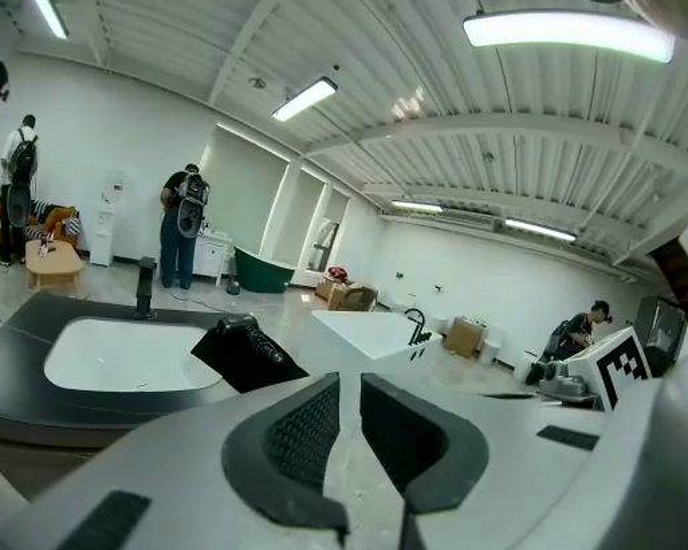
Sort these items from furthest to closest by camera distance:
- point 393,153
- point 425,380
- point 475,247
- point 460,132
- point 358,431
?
point 475,247 > point 393,153 > point 425,380 > point 460,132 > point 358,431

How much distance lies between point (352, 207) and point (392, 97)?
342.3cm

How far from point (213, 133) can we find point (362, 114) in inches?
97.29

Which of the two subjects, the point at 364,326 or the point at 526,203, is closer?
the point at 364,326

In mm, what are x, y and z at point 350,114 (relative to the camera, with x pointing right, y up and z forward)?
(78, 2155, 2313)

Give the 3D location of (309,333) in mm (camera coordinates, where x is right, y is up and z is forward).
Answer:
(-299, -497, 1680)

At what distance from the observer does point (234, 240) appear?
11.706 feet

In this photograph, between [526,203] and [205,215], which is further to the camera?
[205,215]

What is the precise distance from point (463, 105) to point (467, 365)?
12.639 feet

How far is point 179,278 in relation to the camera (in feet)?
7.784

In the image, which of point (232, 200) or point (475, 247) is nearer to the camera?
point (232, 200)

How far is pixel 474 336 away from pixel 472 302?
3.069 feet

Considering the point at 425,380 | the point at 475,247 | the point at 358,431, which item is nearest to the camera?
the point at 358,431

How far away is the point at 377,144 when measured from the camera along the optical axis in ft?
9.415

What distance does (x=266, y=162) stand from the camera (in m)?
3.490

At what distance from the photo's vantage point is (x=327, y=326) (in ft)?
5.022

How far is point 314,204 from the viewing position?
179.78 inches

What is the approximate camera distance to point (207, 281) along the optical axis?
3055 millimetres

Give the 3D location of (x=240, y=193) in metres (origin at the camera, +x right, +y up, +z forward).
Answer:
(-1.901, 1.493, 3.380)

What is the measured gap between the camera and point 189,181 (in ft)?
6.789

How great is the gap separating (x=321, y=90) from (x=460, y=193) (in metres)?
2.872

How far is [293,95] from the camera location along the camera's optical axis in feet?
6.852

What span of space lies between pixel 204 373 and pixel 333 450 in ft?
3.494
